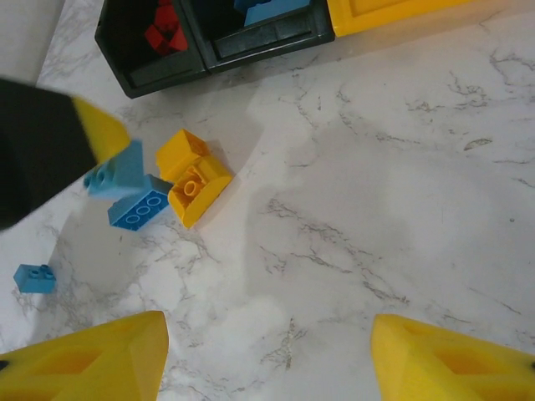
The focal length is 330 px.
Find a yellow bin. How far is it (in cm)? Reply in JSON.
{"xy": [393, 12], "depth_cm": 21.8}
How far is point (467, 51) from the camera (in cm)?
21.8
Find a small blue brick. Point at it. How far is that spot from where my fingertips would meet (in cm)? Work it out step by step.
Where the fingertips would meet: pixel (269, 330), depth: about 9.3 cm
Small blue brick: pixel (35, 277), depth: about 38.1 cm
Forward = object depth - fingertip depth = 38.1 - 9.3 = 28.8 cm
Right of the fingertips: about -27.2 cm
Down from the fingertips: about 5.1 cm
Total distance = sqrt(forward^2 + right^2 + down^2) = sqrt(28.8^2 + (-27.2)^2 + 5.1^2) = 39.9 cm
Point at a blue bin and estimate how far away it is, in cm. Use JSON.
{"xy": [263, 46], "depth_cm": 27.1}
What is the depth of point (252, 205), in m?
0.276
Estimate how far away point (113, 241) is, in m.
0.360
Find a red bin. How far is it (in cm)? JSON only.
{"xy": [150, 79], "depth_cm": 34.5}
